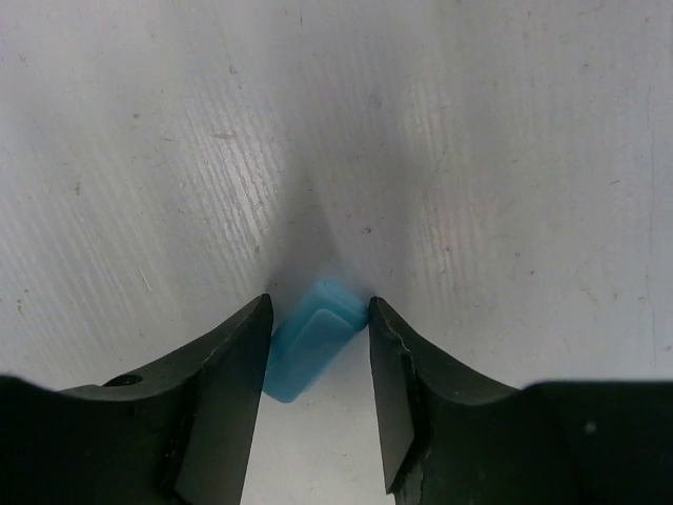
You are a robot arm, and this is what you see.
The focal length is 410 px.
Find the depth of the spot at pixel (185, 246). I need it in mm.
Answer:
Approximately 144 millimeters
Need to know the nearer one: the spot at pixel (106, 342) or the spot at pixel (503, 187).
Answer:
The spot at pixel (503, 187)
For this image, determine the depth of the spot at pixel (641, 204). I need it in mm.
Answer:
Approximately 130 millimeters
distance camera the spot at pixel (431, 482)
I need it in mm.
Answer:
Approximately 65 millimeters
